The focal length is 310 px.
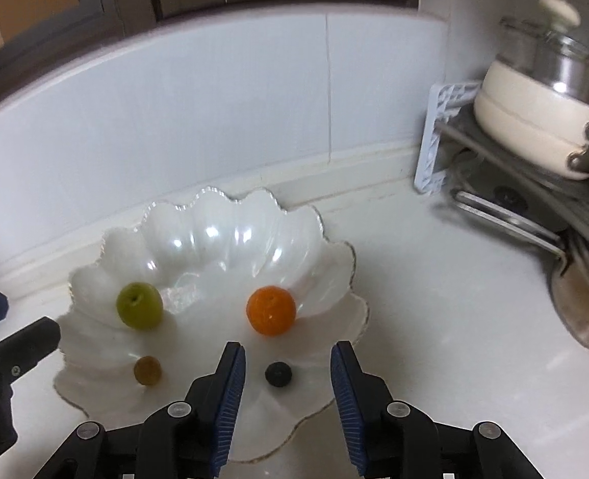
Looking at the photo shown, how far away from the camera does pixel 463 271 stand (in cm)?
33.1

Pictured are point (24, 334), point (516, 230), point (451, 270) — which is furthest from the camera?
point (451, 270)

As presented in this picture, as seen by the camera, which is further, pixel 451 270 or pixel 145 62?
pixel 451 270

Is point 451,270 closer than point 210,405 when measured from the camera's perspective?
No

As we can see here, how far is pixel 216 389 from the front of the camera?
85mm

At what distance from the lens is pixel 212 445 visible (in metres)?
0.06

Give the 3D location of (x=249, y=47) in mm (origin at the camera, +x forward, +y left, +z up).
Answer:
(281, 46, 201)

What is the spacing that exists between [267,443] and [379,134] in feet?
1.29

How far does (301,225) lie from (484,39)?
1.342ft

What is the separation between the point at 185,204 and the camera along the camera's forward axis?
1.124 feet

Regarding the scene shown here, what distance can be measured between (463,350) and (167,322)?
11.75 inches

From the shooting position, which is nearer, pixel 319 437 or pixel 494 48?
pixel 319 437

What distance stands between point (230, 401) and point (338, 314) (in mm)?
171

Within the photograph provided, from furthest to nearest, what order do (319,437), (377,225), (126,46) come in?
(377,225) > (126,46) > (319,437)

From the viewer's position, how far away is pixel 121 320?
11.21 inches

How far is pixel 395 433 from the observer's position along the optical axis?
2.57 inches

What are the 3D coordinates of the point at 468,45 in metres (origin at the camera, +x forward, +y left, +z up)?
(0.344, -0.253, 0.290)

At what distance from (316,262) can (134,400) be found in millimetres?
212

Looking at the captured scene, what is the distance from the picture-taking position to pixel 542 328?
10.35 inches

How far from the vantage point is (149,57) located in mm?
250

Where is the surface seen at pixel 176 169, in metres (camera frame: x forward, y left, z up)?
(0.346, 0.138, 0.084)

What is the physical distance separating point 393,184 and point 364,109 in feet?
0.42

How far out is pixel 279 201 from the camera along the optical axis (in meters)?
0.41
